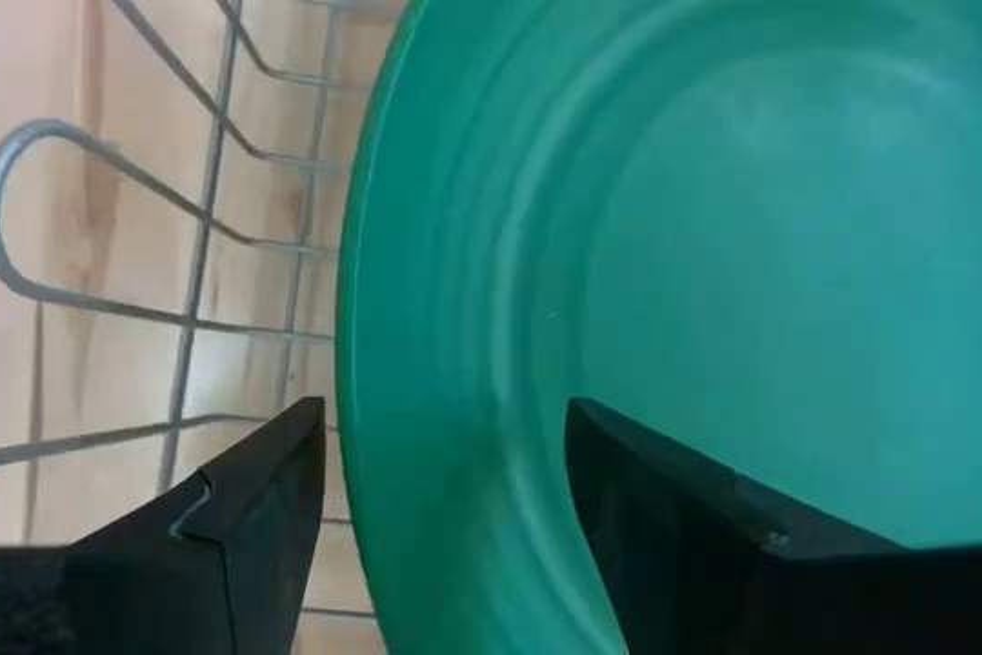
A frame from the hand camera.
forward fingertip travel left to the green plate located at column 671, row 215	4.3 centimetres
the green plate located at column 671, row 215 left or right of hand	Right
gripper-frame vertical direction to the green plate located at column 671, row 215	Up
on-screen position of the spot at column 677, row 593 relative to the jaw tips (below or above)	Below
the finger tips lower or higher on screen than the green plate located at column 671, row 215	Lower
